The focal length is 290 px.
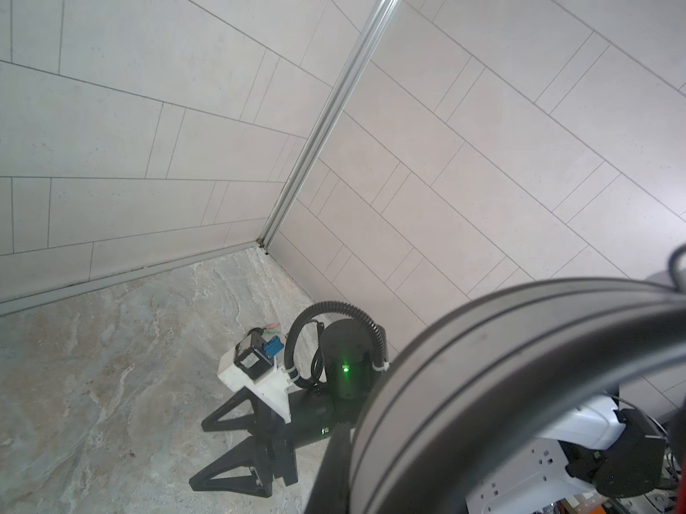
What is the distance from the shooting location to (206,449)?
445 mm

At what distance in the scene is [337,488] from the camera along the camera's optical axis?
0.064m

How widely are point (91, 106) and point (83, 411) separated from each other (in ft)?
1.266

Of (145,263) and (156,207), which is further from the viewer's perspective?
(145,263)

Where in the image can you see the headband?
[488, 364]

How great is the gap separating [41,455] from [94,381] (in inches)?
3.90

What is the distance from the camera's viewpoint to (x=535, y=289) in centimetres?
6.4

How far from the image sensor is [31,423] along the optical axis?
36.5cm

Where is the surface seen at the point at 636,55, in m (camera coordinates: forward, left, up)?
(0.519, -0.526, 0.336)

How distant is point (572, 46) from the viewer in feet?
1.824

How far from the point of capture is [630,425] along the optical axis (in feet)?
0.926

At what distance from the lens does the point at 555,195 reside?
23.94 inches

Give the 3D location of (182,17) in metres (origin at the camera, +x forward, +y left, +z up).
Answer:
(0.405, 0.212, 0.296)

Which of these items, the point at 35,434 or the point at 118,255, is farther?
the point at 118,255

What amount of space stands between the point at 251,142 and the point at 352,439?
2.204 ft

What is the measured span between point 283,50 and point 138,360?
1.888 feet

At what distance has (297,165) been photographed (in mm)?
836

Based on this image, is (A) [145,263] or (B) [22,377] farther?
(A) [145,263]
